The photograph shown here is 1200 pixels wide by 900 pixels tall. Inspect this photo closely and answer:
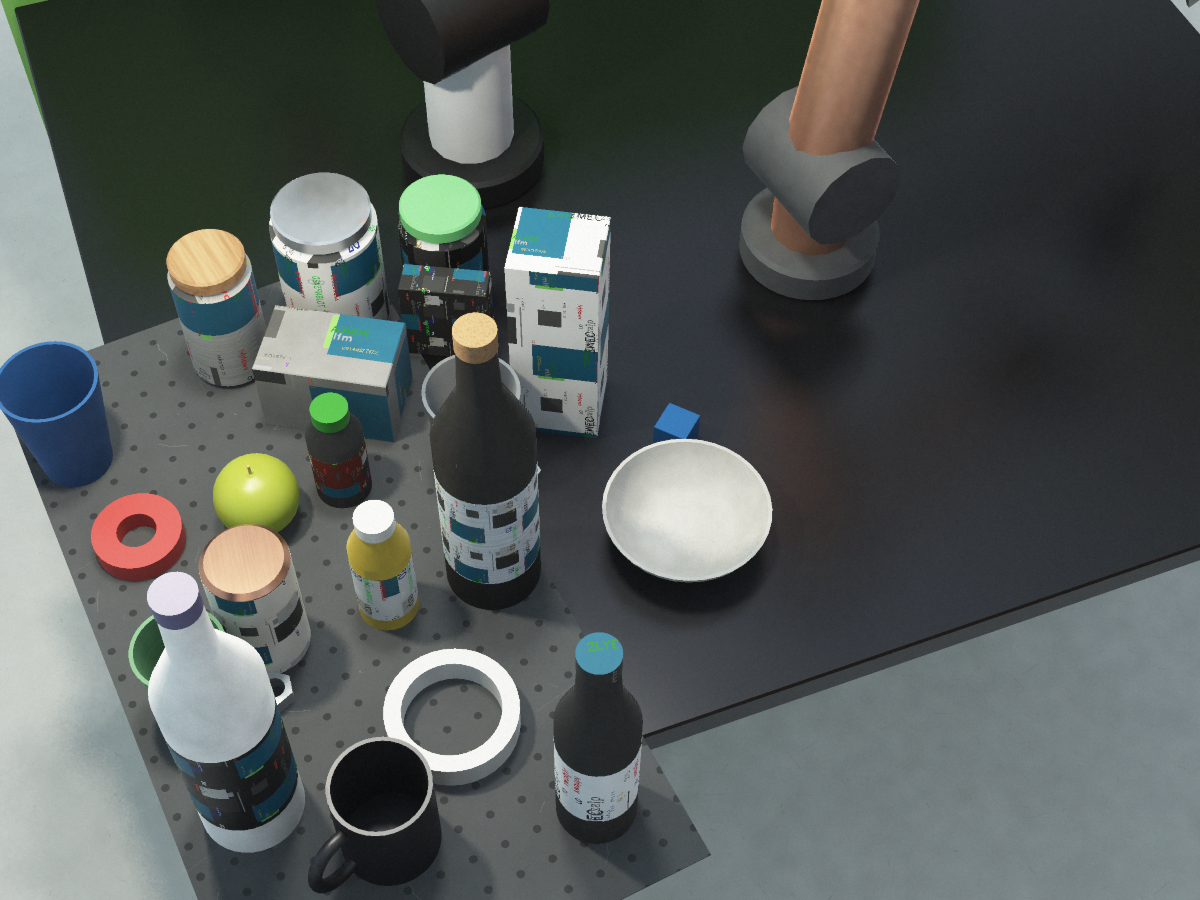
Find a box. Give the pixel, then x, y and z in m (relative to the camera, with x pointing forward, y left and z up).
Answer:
[559,317], at (1.316, 0.031, 0.103)

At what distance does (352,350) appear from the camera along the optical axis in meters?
1.393

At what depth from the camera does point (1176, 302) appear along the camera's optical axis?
1.534 m

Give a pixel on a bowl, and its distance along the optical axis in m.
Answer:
(687,510), 1.393 m

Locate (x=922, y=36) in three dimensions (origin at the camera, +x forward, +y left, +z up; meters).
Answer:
(1.740, -0.331, 0.425)

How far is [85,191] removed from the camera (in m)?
1.602

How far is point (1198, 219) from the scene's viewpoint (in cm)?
159.4

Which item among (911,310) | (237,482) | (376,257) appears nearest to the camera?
(237,482)

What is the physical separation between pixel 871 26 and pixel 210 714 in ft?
2.366

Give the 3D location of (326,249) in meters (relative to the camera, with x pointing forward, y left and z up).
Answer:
(1.378, 0.223, 0.163)

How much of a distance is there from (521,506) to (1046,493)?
463 millimetres

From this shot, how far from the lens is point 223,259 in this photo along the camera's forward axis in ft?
4.503

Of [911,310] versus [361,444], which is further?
[911,310]

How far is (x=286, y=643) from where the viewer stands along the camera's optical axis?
1.274 m

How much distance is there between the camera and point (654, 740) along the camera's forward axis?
1.290 metres

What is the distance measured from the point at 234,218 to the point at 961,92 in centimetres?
72.5

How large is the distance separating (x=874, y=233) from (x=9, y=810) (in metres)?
1.179

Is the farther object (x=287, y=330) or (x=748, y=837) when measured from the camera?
(x=748, y=837)

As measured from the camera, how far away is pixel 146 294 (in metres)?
1.529
